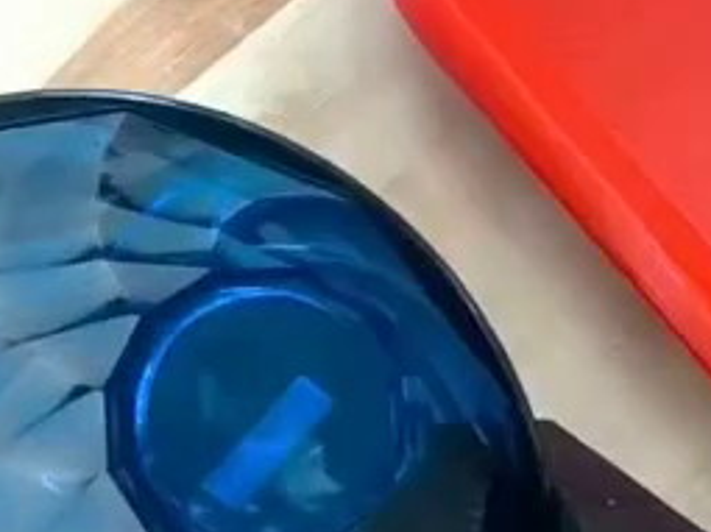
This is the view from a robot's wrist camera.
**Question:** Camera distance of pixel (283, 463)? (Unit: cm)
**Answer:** 11.7 centimeters or so.

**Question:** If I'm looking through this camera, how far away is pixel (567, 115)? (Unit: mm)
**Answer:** It's roughly 181 millimeters from the lens.

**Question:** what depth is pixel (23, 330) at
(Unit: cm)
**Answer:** Close to 11.3 centimeters.

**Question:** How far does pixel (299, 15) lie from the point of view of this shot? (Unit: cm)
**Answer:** That's 20.0 centimeters.

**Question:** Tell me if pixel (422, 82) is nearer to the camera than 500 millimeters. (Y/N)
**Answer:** Y

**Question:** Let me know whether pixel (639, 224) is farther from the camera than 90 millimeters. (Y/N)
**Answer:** Y

